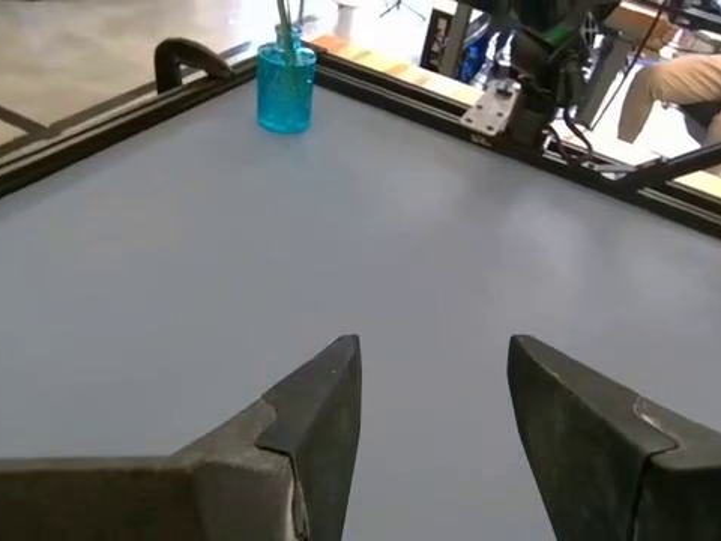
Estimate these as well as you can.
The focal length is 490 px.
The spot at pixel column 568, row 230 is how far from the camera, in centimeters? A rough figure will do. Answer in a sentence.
The distance from the camera to the spot at pixel column 568, row 230 is 52 centimeters.
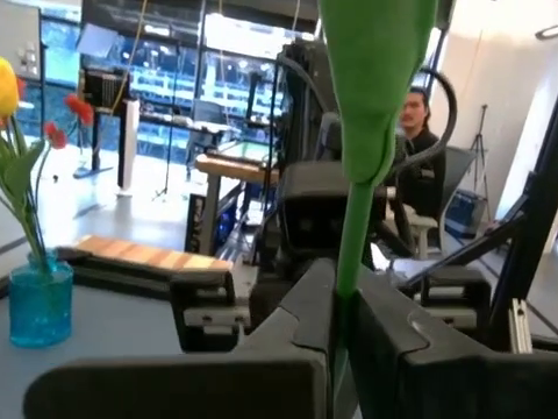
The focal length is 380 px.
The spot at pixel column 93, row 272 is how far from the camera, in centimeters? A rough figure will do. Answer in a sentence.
The distance from the camera to the spot at pixel column 93, row 272 is 62 centimeters.
